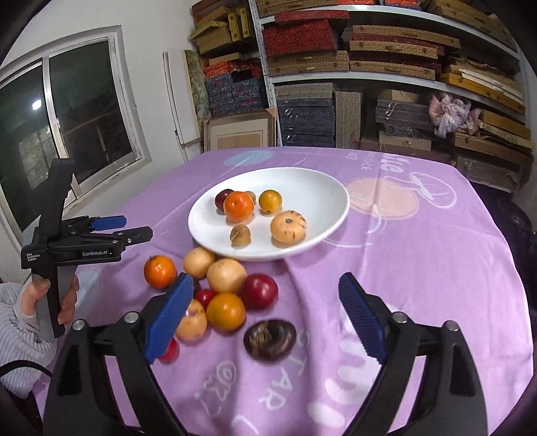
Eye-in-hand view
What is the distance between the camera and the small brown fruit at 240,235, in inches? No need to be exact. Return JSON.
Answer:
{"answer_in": 11}
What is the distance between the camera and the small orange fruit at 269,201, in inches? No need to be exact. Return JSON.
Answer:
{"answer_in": 13}
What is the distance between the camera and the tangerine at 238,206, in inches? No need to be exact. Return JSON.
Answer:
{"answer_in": 12}
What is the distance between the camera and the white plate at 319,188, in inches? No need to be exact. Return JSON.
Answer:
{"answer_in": 14}
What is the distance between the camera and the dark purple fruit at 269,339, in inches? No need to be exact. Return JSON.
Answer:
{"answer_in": 6}
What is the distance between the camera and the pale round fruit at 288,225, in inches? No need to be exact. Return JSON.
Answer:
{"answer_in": 10}
